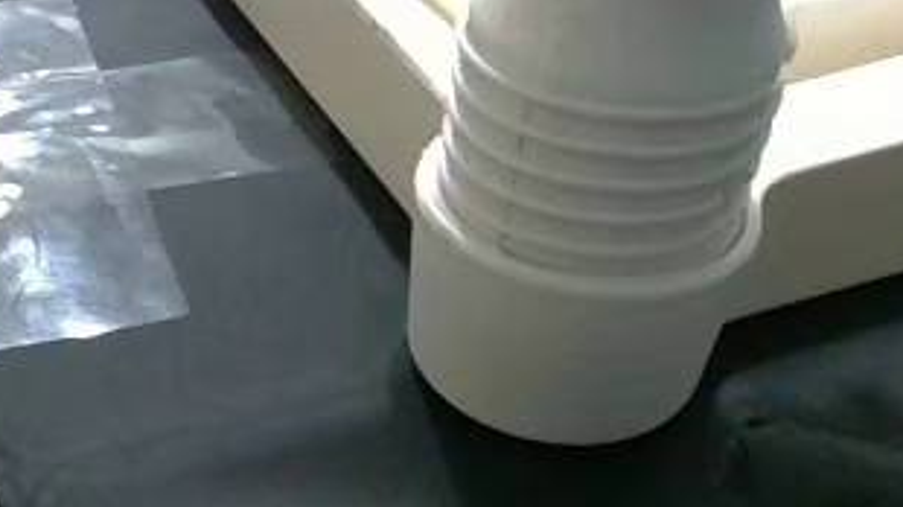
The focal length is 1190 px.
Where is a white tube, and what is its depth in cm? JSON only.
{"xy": [584, 225], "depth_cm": 16.6}
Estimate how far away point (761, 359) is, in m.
0.21
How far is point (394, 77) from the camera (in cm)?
24.0
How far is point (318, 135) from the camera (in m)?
0.27
